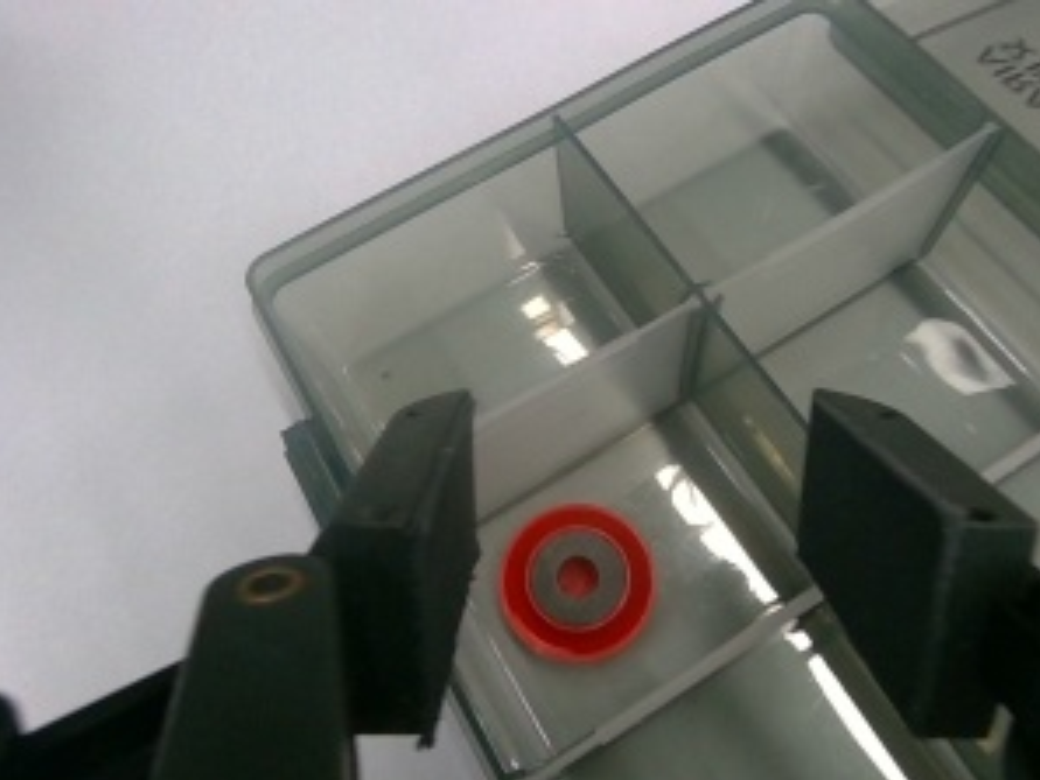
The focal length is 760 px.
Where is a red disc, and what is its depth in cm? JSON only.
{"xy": [572, 526], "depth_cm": 14.3}
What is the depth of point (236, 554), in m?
0.16
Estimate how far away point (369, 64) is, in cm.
20.4
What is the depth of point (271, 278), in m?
0.13
